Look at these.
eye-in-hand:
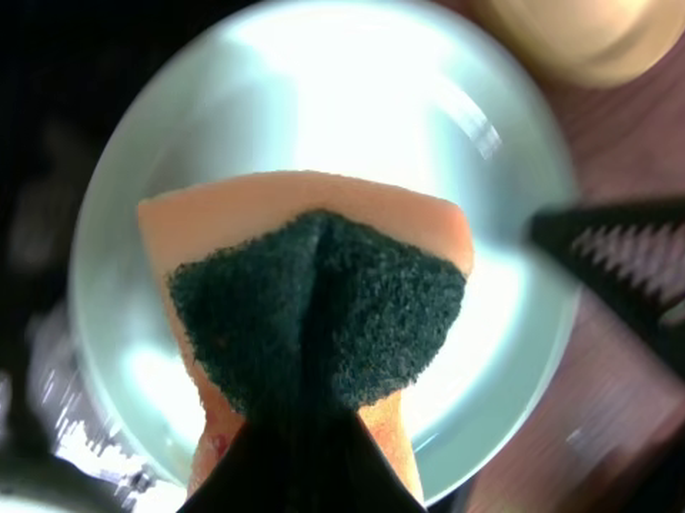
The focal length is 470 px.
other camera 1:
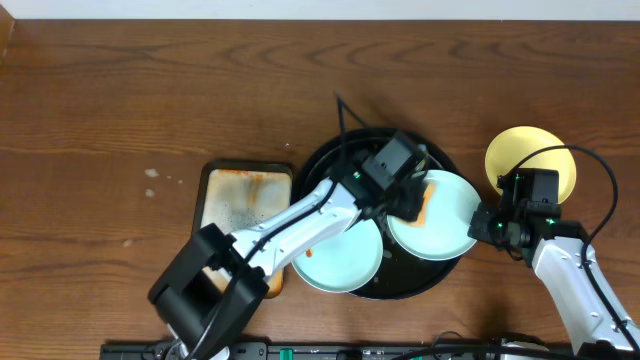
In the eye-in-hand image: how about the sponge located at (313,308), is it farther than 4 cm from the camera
Yes
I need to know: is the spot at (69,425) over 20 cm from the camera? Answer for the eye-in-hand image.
No
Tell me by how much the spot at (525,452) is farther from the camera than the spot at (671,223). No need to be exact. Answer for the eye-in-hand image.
11 cm
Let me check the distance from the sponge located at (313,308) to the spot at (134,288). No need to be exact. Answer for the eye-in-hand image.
10 cm
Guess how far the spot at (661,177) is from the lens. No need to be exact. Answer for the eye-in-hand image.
31 cm
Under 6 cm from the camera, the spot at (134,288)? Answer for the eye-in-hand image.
No
